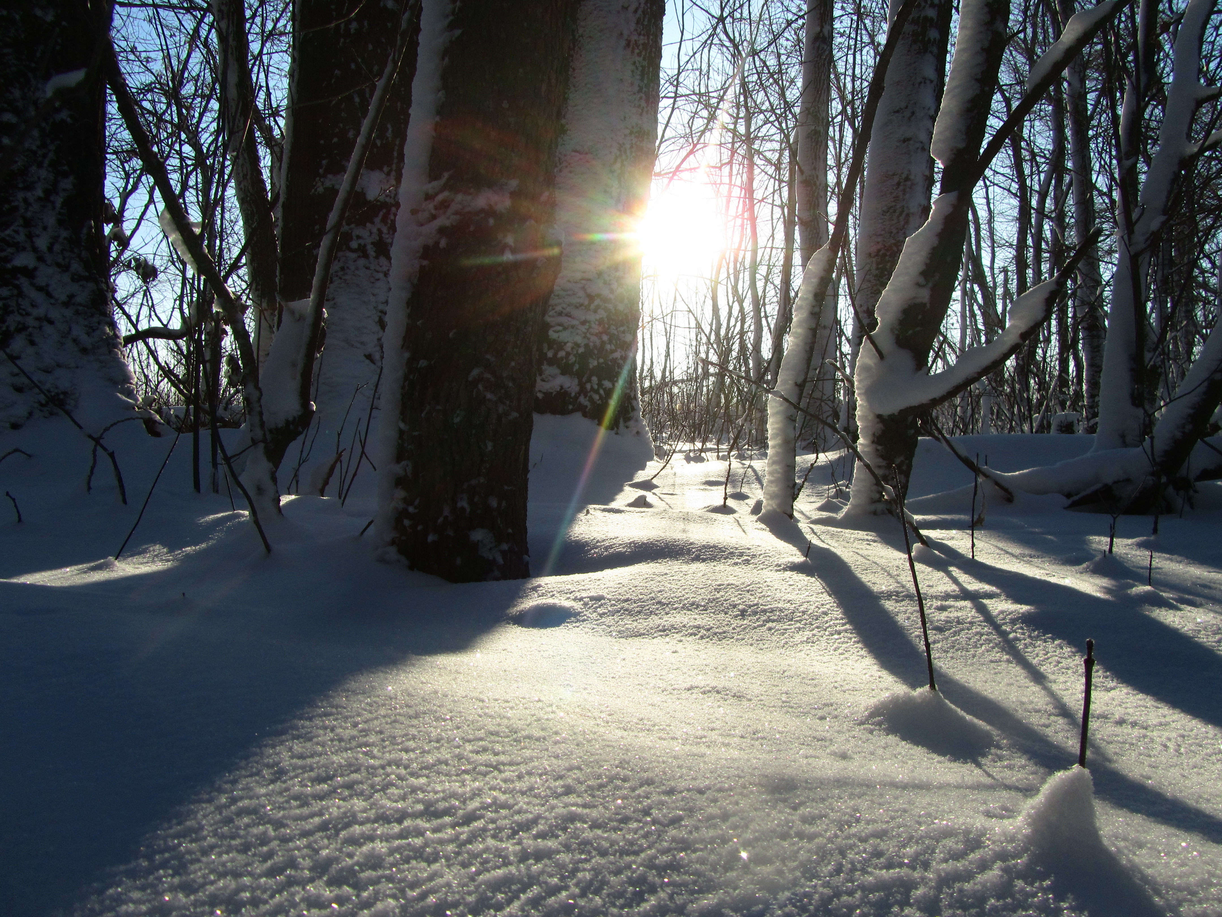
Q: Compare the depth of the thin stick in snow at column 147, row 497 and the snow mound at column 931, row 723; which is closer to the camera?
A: the snow mound
